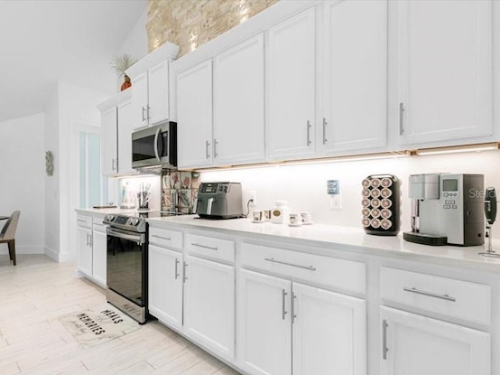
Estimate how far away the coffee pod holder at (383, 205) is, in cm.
164.1
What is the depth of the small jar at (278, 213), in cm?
221.1
